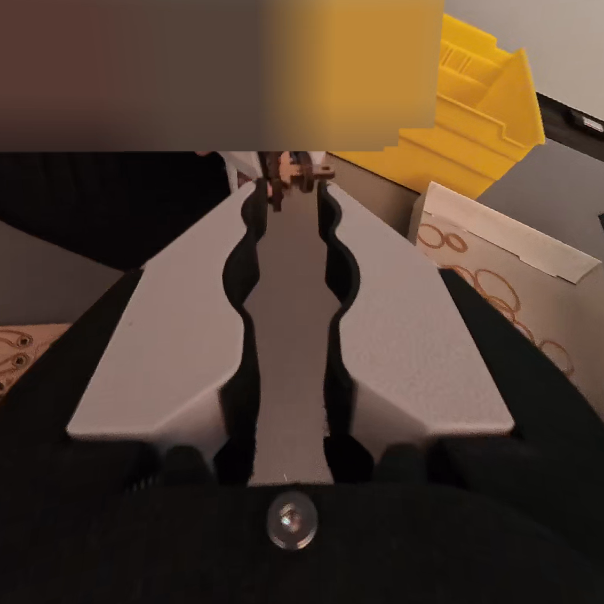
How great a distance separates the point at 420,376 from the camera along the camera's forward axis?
0.246ft

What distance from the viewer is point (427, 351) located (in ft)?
0.259

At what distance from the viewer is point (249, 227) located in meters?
0.108

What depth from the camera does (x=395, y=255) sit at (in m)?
0.098

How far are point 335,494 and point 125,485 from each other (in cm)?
2.8

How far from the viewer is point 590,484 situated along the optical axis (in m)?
0.063

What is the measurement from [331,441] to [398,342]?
19.4cm

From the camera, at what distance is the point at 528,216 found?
17.64 inches

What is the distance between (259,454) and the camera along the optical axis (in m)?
0.250

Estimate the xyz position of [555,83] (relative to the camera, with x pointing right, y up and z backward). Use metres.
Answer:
(1.554, 1.347, -2.416)

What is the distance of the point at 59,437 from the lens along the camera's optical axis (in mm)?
68

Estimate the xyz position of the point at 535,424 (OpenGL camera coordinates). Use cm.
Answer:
(3.5, -1.7, -6.9)

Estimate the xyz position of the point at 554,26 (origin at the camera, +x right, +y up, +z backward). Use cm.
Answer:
(143.2, 156.5, -217.4)

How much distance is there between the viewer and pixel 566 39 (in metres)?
2.212

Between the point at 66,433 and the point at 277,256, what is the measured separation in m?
0.259
